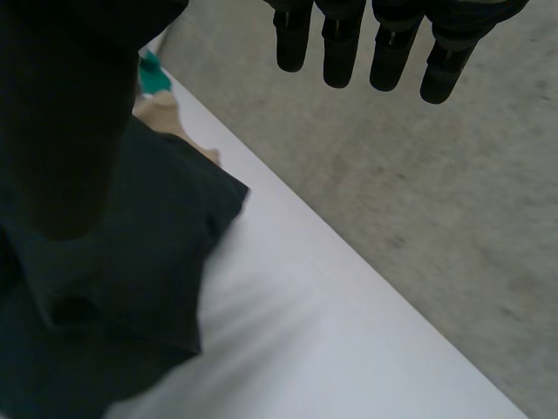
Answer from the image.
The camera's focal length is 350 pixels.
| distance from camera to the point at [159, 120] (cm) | 48.2 |
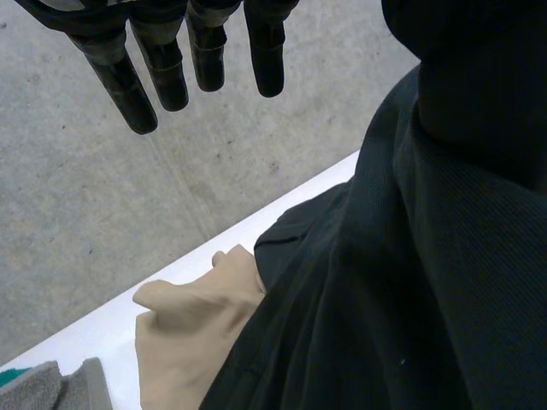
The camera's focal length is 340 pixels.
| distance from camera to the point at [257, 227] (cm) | 66.5 |
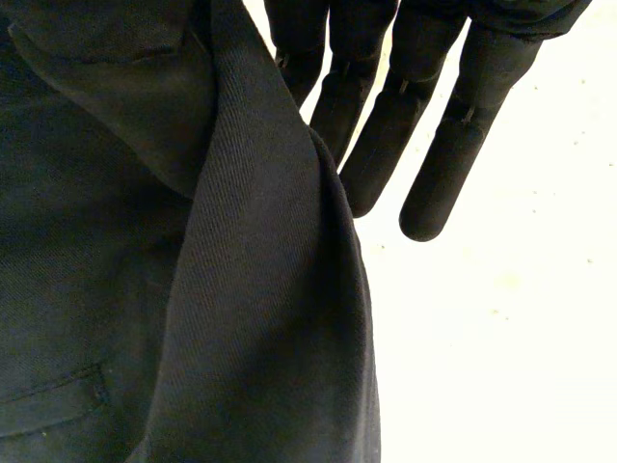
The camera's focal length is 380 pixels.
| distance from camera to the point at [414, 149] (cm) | 60.5 |
